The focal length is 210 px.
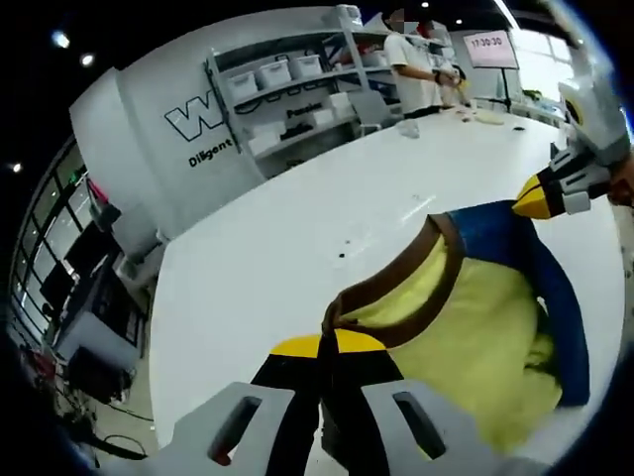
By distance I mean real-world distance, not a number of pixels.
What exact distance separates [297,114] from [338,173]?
2.17 meters

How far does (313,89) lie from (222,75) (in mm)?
1209

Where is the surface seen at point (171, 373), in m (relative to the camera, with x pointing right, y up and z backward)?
(-0.277, -0.251, -0.252)

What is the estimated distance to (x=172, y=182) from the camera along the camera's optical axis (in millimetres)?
1851

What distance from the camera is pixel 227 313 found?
13.39 inches

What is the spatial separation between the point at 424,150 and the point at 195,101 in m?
2.36

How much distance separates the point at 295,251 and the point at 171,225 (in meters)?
2.28

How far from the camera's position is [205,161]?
2.00 meters

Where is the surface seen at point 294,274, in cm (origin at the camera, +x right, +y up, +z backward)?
(-4.8, -6.5, -37.2)

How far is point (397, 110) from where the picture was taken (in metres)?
2.21

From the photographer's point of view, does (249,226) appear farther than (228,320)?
Yes

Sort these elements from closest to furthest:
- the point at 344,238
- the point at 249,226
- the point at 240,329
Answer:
the point at 240,329 < the point at 344,238 < the point at 249,226

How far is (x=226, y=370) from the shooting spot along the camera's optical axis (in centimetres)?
24.9

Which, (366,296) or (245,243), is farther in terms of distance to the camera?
(245,243)

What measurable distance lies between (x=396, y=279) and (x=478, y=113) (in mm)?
1612

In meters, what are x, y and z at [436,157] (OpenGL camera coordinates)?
(0.376, 0.264, -0.581)

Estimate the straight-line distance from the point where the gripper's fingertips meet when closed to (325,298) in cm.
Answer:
19.2

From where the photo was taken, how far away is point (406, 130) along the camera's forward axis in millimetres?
824

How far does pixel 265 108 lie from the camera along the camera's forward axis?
2114mm

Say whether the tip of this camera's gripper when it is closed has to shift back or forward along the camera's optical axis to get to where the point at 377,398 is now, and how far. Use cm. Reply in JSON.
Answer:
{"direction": "back", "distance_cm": 7.3}

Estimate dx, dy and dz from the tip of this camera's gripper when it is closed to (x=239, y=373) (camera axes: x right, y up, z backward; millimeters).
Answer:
(-117, -147, -118)

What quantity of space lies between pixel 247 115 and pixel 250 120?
0.244 ft

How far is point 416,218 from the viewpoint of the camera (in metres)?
0.39

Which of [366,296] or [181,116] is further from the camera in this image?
[181,116]

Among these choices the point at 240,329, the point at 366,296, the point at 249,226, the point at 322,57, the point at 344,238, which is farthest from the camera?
the point at 322,57

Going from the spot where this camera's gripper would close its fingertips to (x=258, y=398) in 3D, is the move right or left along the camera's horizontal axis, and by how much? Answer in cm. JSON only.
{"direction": "left", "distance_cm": 1.8}

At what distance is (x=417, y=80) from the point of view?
103.2cm
